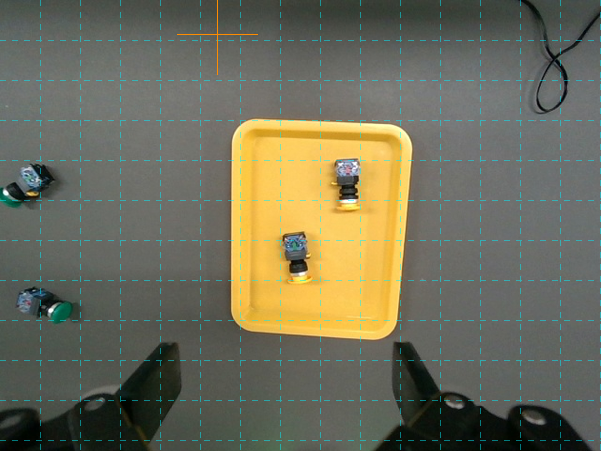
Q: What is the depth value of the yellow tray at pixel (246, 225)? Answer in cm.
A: 58.2 centimetres
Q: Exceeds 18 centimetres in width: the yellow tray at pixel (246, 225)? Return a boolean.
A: true
